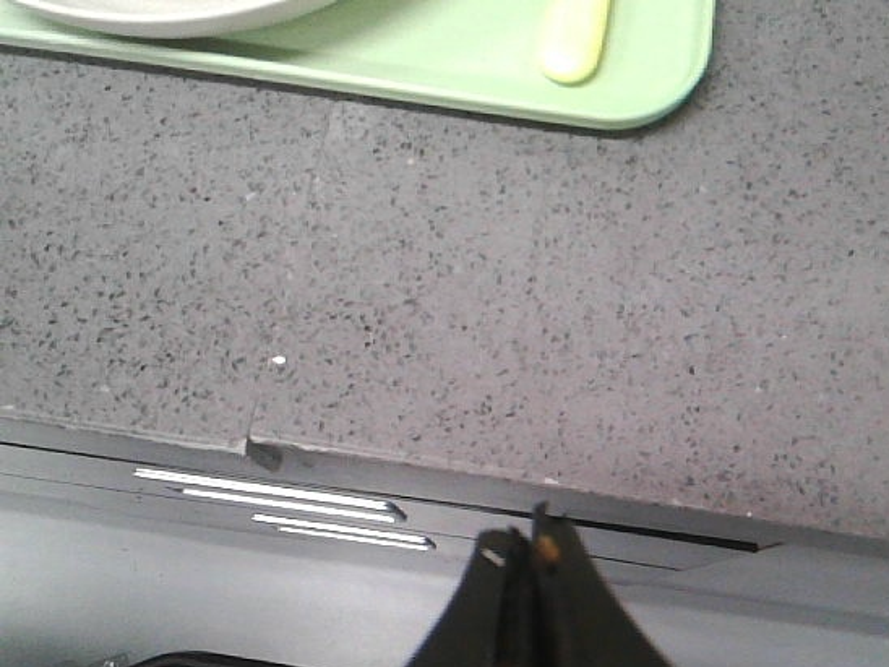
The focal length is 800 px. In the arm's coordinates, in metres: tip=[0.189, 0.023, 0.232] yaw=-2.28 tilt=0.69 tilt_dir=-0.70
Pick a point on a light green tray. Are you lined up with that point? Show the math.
Light green tray: pixel (433, 52)
Going straight down, the gripper lands at: (537, 619)
Gap right in the image ≈ -0.032 m
Gap up in the image ≈ 0.197 m
Image right, in the arm's axes = (cos(yaw), sin(yaw)) = (cos(-2.28), sin(-2.28)) = (-0.651, -0.759)
Image up, in the arm's axes = (-sin(yaw), cos(yaw)) = (0.759, -0.651)
Move = gap right · image right + gap up · image up = -0.032 · (-0.651, -0.759) + 0.197 · (0.759, -0.651) = (0.170, -0.104) m
New position = tip + move = (0.189, 0.023) + (0.170, -0.104) = (0.359, -0.081) m
Distance to move = √(0.170² + (-0.104)²) = 0.199 m
Lined up (within 0.02 m)? 0.199 ≥ 0.02, so no
